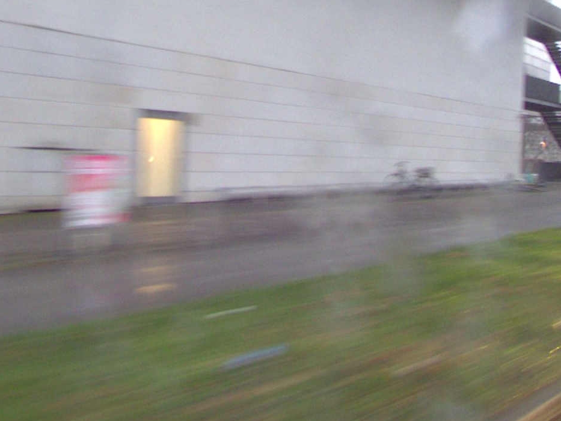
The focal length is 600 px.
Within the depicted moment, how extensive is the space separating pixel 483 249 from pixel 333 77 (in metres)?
10.7

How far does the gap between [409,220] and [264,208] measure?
3.18 m

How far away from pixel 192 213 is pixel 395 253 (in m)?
4.98

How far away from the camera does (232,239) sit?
29.7 ft

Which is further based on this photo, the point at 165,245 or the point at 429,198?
the point at 429,198

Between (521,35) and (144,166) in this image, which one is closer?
(144,166)

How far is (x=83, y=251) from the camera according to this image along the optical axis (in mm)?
7486

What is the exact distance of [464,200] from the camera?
714 inches

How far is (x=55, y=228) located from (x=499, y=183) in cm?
2079

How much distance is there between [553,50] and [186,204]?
3143 cm

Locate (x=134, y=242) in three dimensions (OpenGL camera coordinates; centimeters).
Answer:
(-209, -43, -841)

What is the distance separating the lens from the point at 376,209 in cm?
1430

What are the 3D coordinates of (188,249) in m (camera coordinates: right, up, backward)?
(-1.24, -0.50, -8.01)

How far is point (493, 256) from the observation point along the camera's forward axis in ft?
26.1

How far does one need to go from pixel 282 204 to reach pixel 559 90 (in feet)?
80.7

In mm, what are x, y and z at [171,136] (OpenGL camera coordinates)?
(-2569, 1677, -13823)

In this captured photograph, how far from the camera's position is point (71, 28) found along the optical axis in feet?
38.1

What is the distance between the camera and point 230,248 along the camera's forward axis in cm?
832

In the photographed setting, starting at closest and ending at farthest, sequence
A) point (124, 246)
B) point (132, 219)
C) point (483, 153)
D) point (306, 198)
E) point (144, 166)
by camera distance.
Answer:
point (124, 246)
point (132, 219)
point (144, 166)
point (306, 198)
point (483, 153)

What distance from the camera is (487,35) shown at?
2521 cm

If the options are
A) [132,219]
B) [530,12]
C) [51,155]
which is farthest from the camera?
[530,12]

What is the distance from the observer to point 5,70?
10826 millimetres

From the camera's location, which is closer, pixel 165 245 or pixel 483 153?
pixel 165 245
